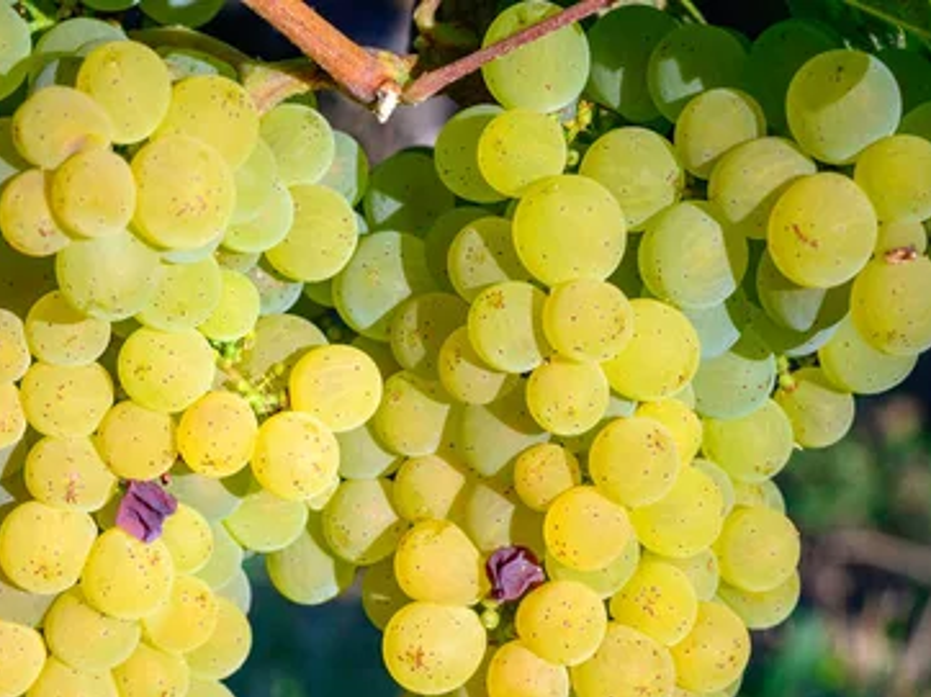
The yellow grape @ x=433, y=646 from the green grape @ x=569, y=230, distance in mm? Just the number.
59
Estimate how far from the lens the green grape @ x=569, y=230 is. [mm] Just the number.
286
check: width of the yellow grape @ x=433, y=646 < 25 mm? Return a boolean.
True
open gripper how much for the green grape @ x=569, y=230 in mm? Just the number.
15
From where this photo was taken, how far away is the yellow grape @ x=433, y=646 in mm? Just the number.
300
